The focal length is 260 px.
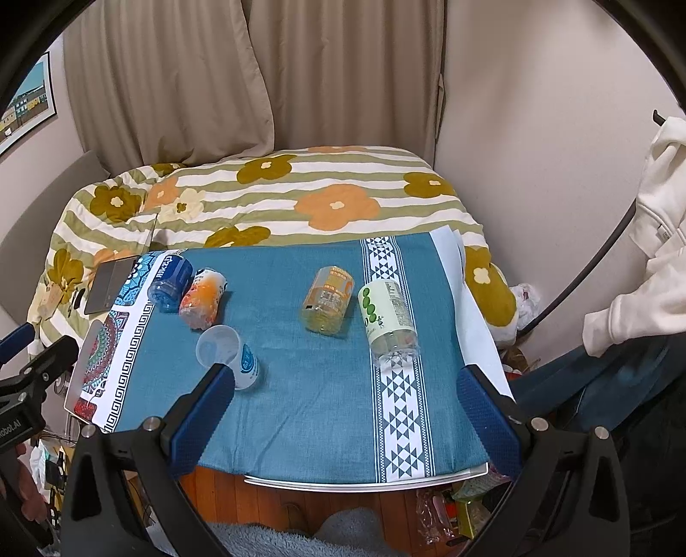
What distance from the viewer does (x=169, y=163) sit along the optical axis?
1220 mm

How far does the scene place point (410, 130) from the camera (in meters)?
1.26

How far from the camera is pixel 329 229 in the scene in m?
0.80

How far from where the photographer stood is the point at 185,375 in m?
0.32

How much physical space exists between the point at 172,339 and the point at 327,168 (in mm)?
925

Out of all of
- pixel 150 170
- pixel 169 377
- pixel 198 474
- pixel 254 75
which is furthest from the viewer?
pixel 150 170

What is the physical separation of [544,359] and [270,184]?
119.7 cm

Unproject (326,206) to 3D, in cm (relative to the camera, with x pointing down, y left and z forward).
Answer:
(-29.3, 6.0, 87.2)

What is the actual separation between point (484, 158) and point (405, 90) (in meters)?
0.62

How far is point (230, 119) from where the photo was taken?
41.89 inches

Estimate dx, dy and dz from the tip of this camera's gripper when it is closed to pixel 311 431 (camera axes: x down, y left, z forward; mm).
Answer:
(130, 40, 154)

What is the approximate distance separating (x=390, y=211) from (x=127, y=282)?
0.80m

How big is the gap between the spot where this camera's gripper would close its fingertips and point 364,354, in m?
0.23

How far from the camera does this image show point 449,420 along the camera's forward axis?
281 millimetres

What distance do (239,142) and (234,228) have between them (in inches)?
28.19

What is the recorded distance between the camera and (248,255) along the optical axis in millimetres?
476

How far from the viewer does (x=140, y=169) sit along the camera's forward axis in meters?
1.07

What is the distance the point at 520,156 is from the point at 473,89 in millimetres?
422

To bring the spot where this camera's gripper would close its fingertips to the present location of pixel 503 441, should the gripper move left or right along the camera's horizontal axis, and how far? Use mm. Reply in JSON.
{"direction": "right", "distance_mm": 52}

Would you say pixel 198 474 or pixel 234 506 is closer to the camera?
pixel 234 506

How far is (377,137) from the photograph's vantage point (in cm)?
129.4

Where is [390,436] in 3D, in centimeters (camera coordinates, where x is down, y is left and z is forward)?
(17.3, -5.6, 27.8)

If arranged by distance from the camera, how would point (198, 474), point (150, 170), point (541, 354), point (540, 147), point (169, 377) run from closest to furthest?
1. point (169, 377)
2. point (540, 147)
3. point (541, 354)
4. point (198, 474)
5. point (150, 170)

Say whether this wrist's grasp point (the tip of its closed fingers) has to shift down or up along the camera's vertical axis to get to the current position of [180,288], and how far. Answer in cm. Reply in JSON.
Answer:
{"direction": "up", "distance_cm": 4.3}

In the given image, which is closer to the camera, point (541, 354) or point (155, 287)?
point (155, 287)

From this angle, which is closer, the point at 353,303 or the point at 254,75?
the point at 353,303

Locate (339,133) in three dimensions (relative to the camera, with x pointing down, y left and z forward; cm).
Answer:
(-87.7, 2.4, 127.0)
